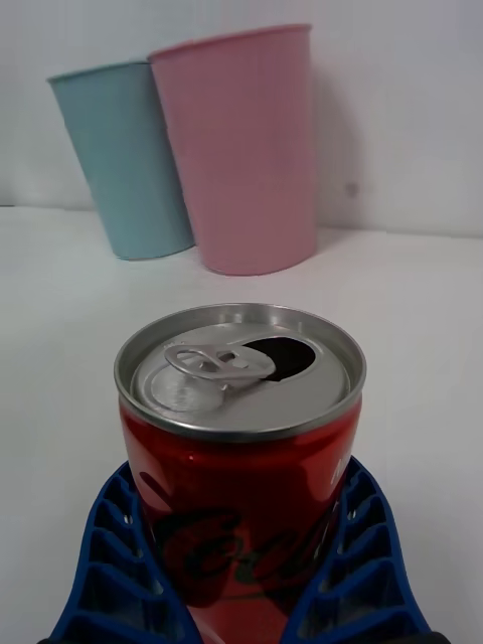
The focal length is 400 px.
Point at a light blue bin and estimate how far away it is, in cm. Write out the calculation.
Location: (126, 161)
Edges: (98, 69), (149, 258)
Span in pixels = √((149 − 98)² + (258 − 69)²) = 196 px
Physical span ≈ 21.7 cm
Distance = focal length × physical span ÷ span in pixels = 400 × 21.7 ÷ 196 = 44.3 cm
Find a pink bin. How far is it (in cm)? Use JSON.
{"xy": [247, 152], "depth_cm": 37.2}
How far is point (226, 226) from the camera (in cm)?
41.7
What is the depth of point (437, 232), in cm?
46.1
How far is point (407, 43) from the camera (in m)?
0.385
